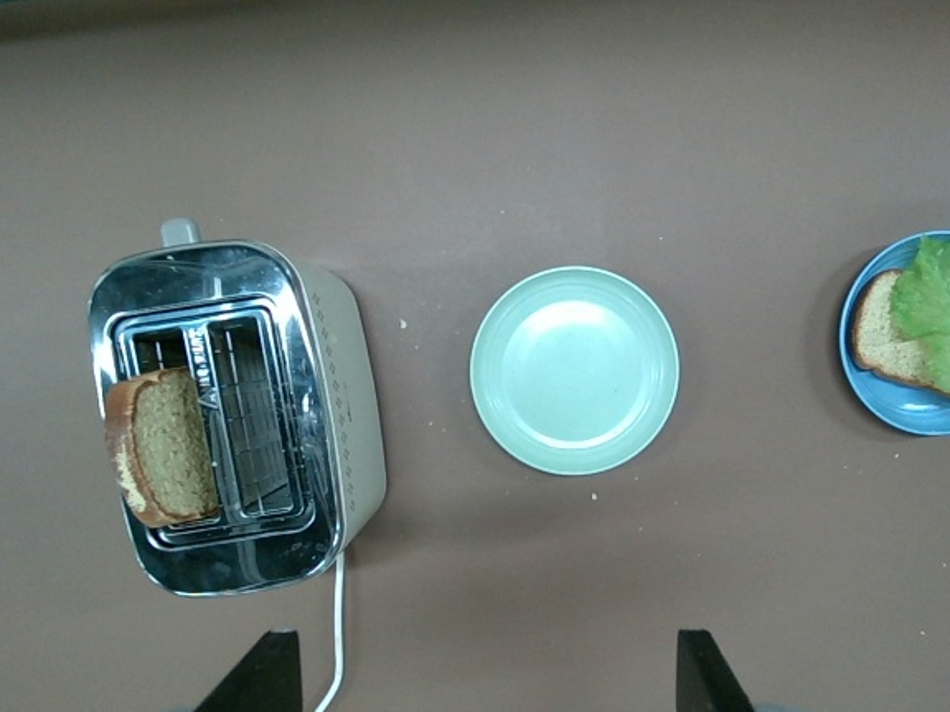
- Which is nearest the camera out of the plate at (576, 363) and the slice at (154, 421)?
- the slice
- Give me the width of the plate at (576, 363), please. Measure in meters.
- 0.198 m
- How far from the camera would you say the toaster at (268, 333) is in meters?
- 0.435 m
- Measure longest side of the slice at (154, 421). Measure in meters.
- 0.100 m
